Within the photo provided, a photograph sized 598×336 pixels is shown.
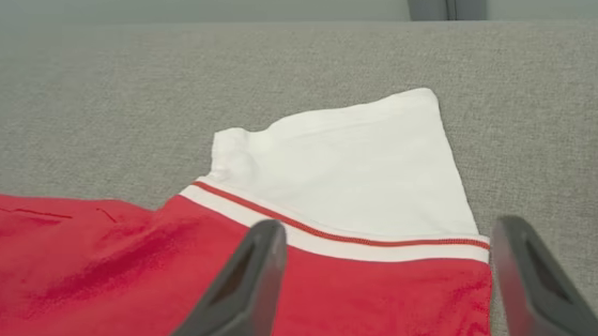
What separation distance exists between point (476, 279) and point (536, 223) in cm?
4.5

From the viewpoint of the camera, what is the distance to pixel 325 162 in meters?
0.287

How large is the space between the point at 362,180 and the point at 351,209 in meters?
0.020

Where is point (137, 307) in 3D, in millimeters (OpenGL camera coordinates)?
(-73, -64, -248)

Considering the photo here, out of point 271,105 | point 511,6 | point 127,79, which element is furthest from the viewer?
point 511,6

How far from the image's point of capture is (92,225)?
0.946 feet

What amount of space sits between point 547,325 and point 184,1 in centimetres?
82.5

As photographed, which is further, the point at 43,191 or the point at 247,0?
the point at 247,0

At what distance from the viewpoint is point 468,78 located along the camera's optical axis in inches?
12.24

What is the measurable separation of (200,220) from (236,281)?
0.184m

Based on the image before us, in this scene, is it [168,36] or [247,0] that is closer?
[168,36]

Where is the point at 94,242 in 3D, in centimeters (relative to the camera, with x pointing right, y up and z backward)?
(-10.2, -3.8, -27.8)

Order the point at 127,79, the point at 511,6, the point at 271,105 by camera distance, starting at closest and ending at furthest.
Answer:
the point at 271,105, the point at 127,79, the point at 511,6

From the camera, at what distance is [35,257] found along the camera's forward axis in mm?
285

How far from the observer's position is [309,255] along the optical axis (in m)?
0.241

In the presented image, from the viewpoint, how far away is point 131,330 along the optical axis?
243mm

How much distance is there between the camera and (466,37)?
1.141 feet

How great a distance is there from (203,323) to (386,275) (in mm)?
151

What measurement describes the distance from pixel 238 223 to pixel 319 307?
0.217 ft

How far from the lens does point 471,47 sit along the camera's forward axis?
337mm

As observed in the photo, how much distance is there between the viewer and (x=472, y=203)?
0.243 metres

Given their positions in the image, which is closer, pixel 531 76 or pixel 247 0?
pixel 531 76

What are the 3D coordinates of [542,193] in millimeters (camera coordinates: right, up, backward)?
(115, -12, -236)
